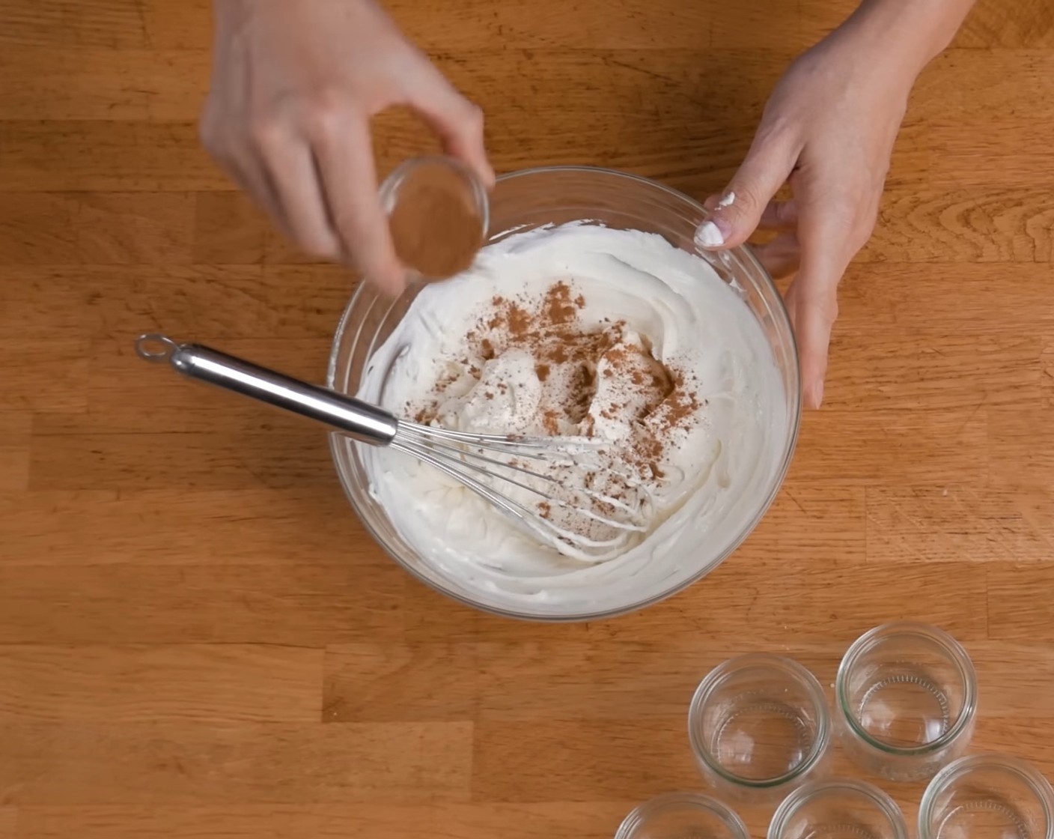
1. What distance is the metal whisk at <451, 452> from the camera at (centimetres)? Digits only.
82
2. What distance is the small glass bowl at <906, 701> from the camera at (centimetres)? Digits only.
82
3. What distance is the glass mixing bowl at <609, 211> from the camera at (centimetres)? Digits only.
85
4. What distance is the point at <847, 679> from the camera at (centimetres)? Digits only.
80
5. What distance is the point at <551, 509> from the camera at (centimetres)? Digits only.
82
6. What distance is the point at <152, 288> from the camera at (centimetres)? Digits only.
87
